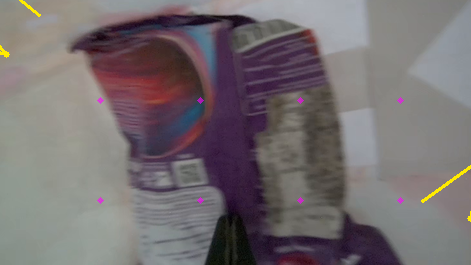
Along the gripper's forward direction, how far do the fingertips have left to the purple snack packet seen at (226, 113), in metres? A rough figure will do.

0.02m

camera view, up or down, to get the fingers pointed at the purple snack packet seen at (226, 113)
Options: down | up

up

